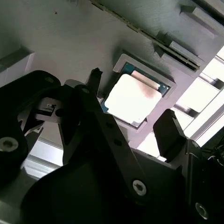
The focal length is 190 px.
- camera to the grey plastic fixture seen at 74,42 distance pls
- Close to 15.8 centimetres.
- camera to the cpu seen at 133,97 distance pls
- Close to 16.9 centimetres.
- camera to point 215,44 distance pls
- Close to 15.4 centimetres.
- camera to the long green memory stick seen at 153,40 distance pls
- Close to 13.0 centimetres.
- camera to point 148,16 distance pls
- Close to 14.5 centimetres.
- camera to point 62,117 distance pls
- Close to 11.1 centimetres.
